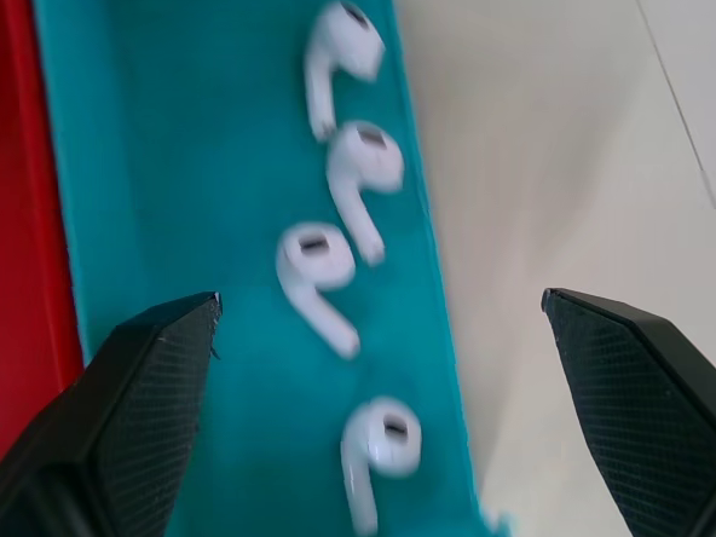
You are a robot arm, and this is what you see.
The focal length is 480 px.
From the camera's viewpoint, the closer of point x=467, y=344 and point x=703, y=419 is point x=703, y=419.
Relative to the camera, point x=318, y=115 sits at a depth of seventeen centimetres.
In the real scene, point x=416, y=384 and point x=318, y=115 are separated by ten centimetres, point to point.
